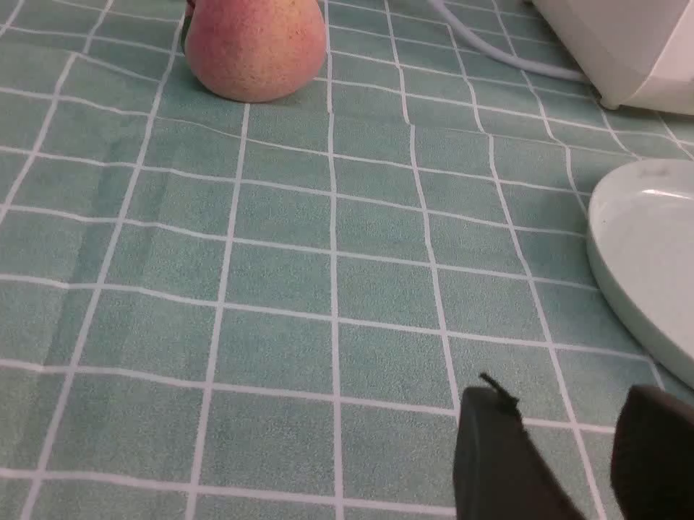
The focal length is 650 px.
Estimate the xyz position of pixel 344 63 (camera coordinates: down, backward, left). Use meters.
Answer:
(-0.126, -0.421, 0.002)

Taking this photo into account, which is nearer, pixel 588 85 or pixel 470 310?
pixel 470 310

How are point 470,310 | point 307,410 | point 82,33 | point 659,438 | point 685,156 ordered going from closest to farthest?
point 659,438, point 307,410, point 470,310, point 82,33, point 685,156

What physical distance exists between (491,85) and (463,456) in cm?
38.5

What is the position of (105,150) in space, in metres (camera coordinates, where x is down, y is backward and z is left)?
(-0.049, -0.290, 0.109)

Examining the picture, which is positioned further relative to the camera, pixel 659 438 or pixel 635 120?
pixel 635 120

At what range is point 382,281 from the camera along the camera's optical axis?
11.26 inches

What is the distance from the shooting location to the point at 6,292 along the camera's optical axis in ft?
0.726

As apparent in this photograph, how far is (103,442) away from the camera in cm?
19.5

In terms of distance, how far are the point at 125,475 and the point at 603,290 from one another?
215 millimetres

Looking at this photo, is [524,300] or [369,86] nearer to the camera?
[524,300]

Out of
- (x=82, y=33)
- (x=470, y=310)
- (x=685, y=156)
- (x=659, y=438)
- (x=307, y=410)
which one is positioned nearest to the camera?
(x=659, y=438)

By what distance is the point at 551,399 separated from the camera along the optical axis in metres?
0.267

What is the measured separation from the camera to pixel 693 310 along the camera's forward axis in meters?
0.311

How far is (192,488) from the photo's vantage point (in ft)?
0.636

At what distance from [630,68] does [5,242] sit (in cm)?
37.1

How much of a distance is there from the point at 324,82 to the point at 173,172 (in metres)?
0.139

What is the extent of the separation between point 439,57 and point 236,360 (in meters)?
0.317

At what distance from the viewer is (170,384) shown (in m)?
0.216

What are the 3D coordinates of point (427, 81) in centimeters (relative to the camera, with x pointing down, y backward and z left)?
(-11.8, -43.8, -5.3)

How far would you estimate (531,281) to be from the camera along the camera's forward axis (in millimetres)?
316

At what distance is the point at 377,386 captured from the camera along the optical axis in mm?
244

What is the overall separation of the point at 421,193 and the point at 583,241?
0.087 meters
